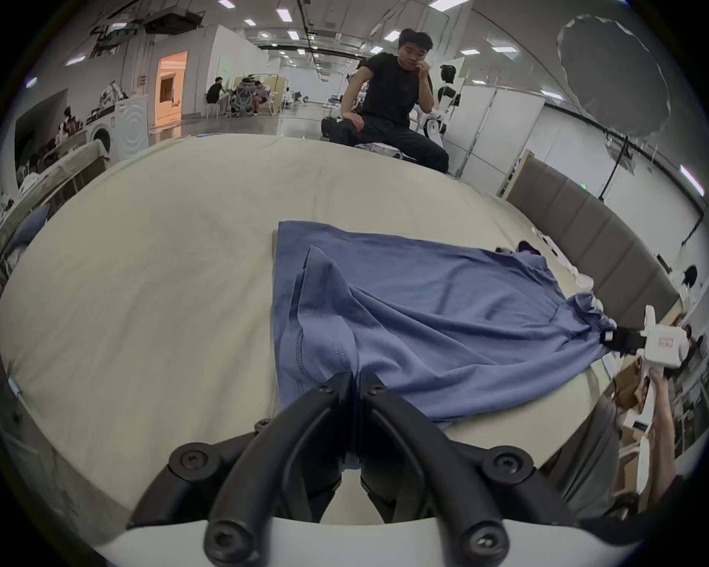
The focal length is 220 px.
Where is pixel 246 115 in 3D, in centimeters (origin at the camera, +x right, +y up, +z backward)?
(-291.4, 453.4, -417.1)

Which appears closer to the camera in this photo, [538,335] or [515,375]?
[515,375]

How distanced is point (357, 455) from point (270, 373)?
106 millimetres

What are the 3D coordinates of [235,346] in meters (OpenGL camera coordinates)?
(-0.105, -0.056, -0.167)

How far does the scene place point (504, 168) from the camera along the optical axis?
2099 mm

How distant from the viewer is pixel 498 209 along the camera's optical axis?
81.3 centimetres

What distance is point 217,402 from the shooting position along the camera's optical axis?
5.11 inches

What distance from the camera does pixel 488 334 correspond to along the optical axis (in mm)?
225

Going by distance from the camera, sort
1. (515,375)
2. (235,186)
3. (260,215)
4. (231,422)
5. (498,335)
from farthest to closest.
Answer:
(235,186) → (260,215) → (498,335) → (515,375) → (231,422)

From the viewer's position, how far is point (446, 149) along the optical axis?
3.323m

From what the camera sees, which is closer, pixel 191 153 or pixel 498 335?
pixel 498 335

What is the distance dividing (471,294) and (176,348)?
351 mm

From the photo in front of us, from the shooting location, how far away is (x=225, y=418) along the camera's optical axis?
124 millimetres

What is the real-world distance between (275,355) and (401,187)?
1.844 ft

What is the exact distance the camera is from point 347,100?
0.921 m

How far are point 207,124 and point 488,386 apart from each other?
19.967 feet

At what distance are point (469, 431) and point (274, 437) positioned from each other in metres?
0.192

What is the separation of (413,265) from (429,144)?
1.330 metres

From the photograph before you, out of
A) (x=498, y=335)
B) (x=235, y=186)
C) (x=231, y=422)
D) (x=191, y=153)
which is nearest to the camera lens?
(x=231, y=422)

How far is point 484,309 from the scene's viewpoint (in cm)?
25.4

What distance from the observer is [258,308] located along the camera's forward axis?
0.654 ft

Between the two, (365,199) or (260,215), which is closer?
(260,215)

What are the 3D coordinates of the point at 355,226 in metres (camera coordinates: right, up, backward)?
(0.001, 0.095, -0.350)
